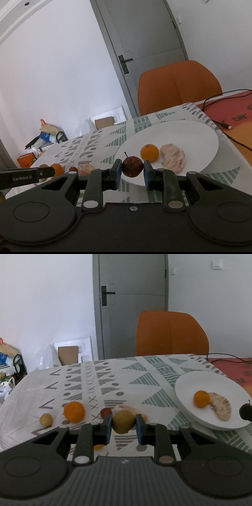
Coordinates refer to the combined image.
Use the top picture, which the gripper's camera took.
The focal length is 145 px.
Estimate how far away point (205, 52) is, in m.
1.084
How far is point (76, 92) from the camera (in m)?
1.711
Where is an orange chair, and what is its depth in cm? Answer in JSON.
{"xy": [178, 85], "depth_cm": 77.1}
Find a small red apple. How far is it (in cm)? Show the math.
Position in the image: (132, 166)
Opposite edges: (127, 176), (135, 156)
Size in the image = √((135 − 127)² + (176 − 156)²) = 22 px
Real size ≈ 2.0 cm
Distance from the camera = focal length × real size ÷ size in the image = 145 × 2.0 ÷ 22 = 13.2 cm
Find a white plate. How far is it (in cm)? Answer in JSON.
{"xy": [191, 133], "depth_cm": 29.7}
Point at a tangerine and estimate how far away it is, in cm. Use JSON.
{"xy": [149, 152], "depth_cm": 27.9}
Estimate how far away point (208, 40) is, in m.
0.927
